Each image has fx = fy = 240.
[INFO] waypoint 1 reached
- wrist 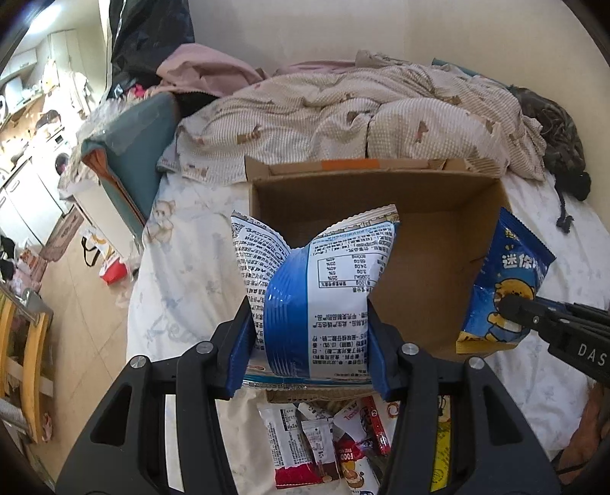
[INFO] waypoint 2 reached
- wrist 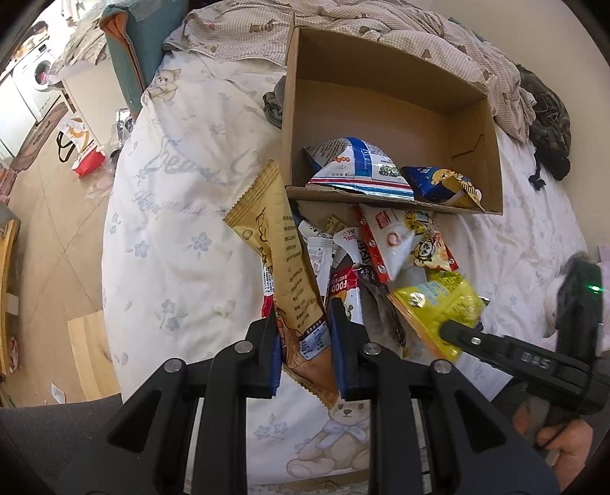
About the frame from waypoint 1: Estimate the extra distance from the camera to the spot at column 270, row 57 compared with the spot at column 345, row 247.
around 103.9 cm

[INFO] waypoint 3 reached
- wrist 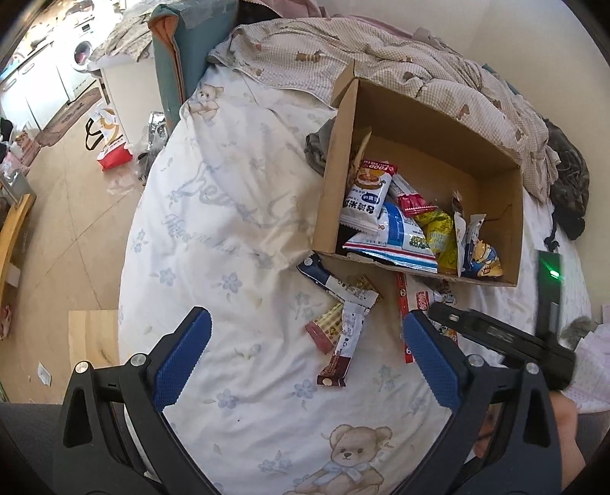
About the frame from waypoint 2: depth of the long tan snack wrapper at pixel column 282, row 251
around 8.7 cm

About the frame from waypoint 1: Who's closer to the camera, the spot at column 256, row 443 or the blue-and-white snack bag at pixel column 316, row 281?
the blue-and-white snack bag at pixel column 316, row 281

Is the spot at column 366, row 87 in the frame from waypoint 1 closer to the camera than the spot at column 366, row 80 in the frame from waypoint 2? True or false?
false

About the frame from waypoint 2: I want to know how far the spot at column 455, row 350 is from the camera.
around 15.4 cm

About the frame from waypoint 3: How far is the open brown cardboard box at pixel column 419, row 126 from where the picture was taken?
around 24.4 cm

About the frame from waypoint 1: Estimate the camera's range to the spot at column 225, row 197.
around 44.9 cm

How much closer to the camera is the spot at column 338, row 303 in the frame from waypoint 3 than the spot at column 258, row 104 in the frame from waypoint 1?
30.5 cm

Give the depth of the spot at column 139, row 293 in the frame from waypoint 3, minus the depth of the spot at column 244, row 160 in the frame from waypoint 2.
-7.1 cm

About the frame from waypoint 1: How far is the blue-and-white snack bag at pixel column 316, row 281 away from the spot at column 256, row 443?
around 22.0 cm

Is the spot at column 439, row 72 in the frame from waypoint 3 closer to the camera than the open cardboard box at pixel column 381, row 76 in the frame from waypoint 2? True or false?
false

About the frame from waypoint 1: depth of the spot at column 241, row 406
around 20.5 cm

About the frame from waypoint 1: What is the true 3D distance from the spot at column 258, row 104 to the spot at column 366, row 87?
around 29.2 cm

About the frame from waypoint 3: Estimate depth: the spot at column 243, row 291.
around 23.6 cm

